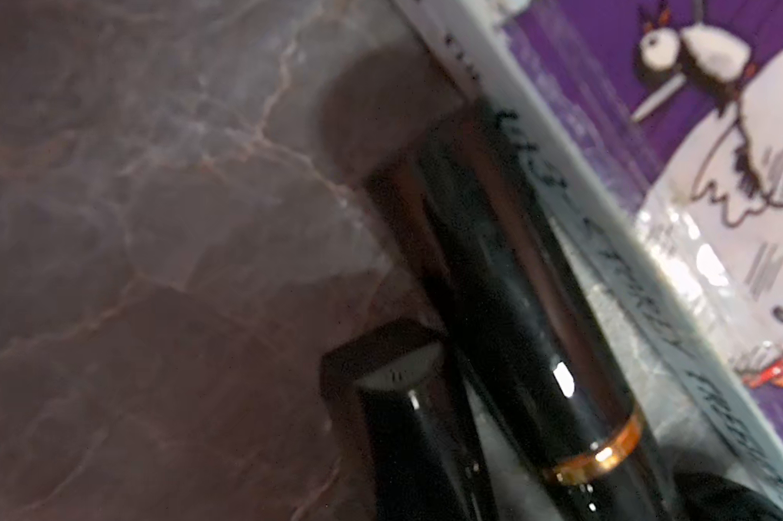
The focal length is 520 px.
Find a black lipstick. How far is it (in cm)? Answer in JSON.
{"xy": [453, 195], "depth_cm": 6.5}
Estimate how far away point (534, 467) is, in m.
0.083
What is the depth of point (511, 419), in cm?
7.8
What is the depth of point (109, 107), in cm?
6.8
